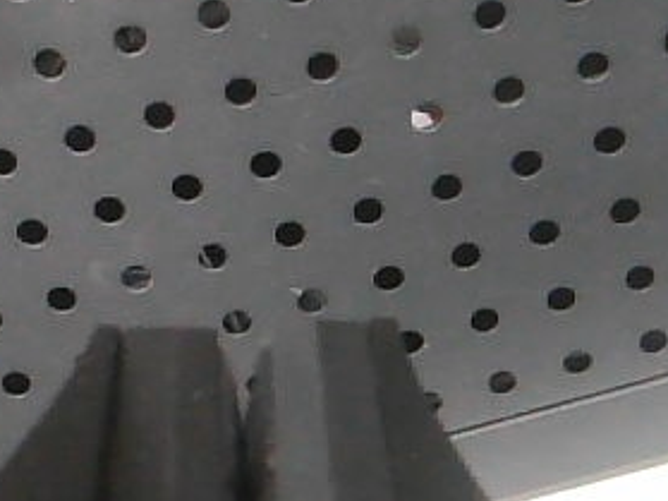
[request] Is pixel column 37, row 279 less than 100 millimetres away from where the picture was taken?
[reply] No.
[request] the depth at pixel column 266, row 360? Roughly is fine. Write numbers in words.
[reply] One hundred three millimetres.
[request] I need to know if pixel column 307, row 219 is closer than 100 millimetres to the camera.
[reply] No.
